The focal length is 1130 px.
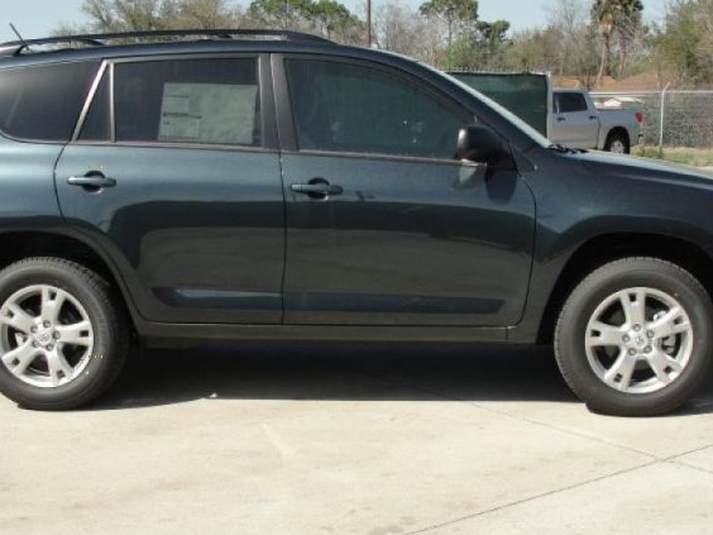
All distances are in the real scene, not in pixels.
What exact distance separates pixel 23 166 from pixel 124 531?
2.32 metres

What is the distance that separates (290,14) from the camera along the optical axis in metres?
69.8

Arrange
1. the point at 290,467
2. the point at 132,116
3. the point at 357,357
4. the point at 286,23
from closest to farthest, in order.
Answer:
the point at 290,467, the point at 132,116, the point at 357,357, the point at 286,23

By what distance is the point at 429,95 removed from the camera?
583 centimetres

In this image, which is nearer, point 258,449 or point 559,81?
point 258,449

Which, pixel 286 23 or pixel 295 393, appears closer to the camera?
pixel 295 393

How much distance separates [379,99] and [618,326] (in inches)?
65.9

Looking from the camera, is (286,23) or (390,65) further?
(286,23)

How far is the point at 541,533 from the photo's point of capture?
4204 millimetres

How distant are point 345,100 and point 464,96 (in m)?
0.61

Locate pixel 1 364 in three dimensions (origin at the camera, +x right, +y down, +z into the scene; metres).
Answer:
(-1.83, 0.50, 5.79)

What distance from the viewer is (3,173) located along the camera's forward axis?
19.0 ft

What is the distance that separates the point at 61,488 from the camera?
471cm

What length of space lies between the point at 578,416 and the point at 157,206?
2.39m

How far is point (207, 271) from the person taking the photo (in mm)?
5773

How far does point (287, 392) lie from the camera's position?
6.24 meters

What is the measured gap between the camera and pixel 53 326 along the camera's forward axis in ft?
19.1

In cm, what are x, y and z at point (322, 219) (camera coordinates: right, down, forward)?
(-17, -24, 569)

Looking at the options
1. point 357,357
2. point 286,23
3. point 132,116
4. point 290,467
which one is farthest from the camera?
point 286,23

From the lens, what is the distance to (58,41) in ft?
20.7

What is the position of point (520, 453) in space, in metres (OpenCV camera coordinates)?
(0.75, 0.85, 5.15)

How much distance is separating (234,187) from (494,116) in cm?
138

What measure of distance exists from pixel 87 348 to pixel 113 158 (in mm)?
984
